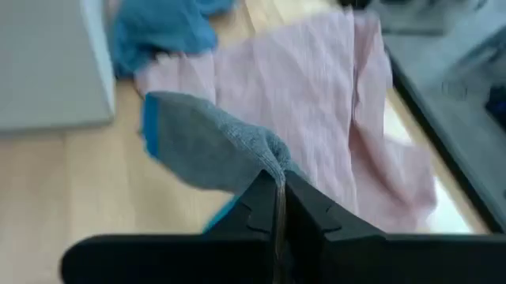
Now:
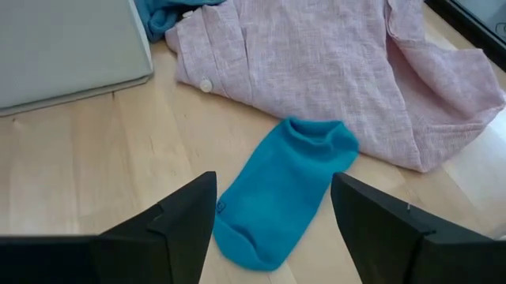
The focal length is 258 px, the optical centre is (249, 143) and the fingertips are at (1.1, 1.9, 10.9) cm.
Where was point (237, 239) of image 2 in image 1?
out of view
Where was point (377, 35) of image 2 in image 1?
[343, 122]
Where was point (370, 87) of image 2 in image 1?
[328, 173]
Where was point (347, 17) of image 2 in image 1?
[319, 99]
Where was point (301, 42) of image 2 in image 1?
[272, 119]
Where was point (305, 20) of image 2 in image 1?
[279, 96]
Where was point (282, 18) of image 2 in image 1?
[258, 88]
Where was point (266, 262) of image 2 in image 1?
out of view
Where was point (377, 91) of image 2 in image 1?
[334, 178]
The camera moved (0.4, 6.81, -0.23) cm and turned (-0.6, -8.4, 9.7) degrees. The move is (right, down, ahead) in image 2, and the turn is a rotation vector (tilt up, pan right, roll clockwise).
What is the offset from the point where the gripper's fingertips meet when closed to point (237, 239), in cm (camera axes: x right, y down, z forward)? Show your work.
Match in image 1: out of view, so can't triangulate
Depth ≈ 19.9 cm
Right of the camera = (x - centre x) · depth / focal length = (237 - 249) · 19.9 / 258 = -0.9 cm
Down from the camera = (y - centre y) · depth / focal length = (239 - 143) · 19.9 / 258 = 7.4 cm
From the fingertips = (right, down, depth) - fingertips = (-0.9, 7.4, 19.9) - (1.1, 1.9, 10.9) = (-2.0, 5.5, 9.0) cm
Between the fingers? no
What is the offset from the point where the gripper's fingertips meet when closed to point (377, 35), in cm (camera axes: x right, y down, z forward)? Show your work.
Match in image 1: (343, 122)
Lens distortion: small
Without the rotation = (343, 122) rotated by (0.6, 8.4, -9.7) degrees = (383, 98)
Shift in y = 98 - 35 = 63 px
Pixels from centre = 98 - 143 = -45 px
Depth = (focal length · move down - pixels from centre · move ahead) / shift = (258 · 6.81 - (-45) · (-0.23)) / 63 = (1756.98 - 10.35) / 63 = 1746.63 / 63 = 27.7 cm
Right of the camera = (x - centre x) · depth / focal length = (377 - 249) · 27.7 / 258 = 13.7 cm
Down from the camera = (y - centre y) · depth / focal length = (35 - 143) · 27.7 / 258 = -11.6 cm
From the fingertips = (right, down, depth) - fingertips = (13.7, -11.6, 27.7) - (1.1, 1.9, 10.9) = (12.6, -13.5, 16.8) cm
Between the fingers? no
